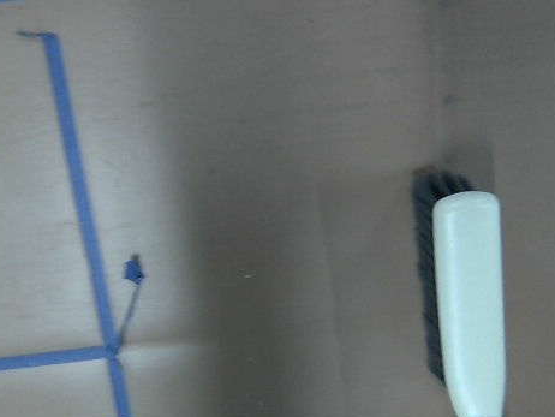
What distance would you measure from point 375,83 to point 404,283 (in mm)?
138

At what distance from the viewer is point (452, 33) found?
1.190 feet

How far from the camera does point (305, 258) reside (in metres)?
0.385

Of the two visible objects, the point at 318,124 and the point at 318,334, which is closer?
the point at 318,124

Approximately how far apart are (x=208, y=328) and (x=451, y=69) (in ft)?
0.782

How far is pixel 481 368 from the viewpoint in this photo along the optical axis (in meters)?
0.350

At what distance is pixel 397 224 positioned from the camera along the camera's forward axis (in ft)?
1.264

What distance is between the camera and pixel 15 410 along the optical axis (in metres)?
0.391

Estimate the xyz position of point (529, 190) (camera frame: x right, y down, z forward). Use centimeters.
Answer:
(17.2, -1.2, 38.7)

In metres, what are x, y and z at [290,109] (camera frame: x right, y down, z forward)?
(0.008, -0.064, 0.365)

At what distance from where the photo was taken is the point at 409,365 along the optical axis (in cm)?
40.7

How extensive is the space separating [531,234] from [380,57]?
0.536ft

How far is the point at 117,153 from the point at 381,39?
184 mm

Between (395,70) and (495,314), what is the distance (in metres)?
0.165

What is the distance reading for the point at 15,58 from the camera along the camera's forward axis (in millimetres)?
346

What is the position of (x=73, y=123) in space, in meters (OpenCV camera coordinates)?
(-0.131, -0.055, 0.356)

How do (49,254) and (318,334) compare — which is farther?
(318,334)

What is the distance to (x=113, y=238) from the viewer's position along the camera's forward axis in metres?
0.372

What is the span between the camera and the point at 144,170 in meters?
0.365

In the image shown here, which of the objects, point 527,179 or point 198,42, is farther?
point 527,179

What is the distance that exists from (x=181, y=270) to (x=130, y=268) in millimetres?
35
